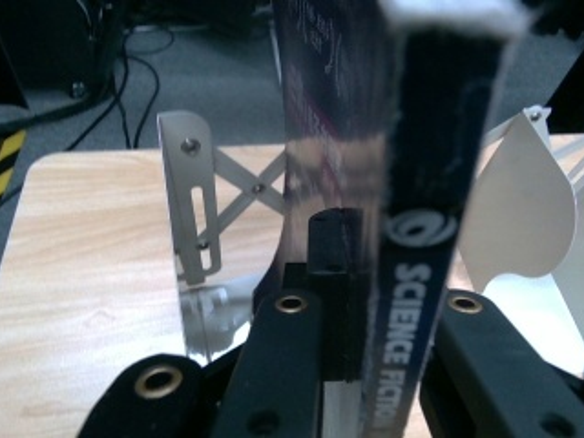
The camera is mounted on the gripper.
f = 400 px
How much greater is the camera distance to point (17, 272) than to point (234, 166)? Tell me briefly.
Answer:
The gap is 3.3 inches.
Please tell me the depth of point (4, 241) as seen from the camera. Tell me briefly.
Answer:
I'd estimate 40.8 inches.
Point (495, 271) and point (88, 125): how much farther off is the second one? Tell me briefly.
Answer:
40.9 inches.
If you measured from the camera, would point (548, 194) or point (263, 46) be closer? Tell me briefly.
Answer:
Point (548, 194), I think.
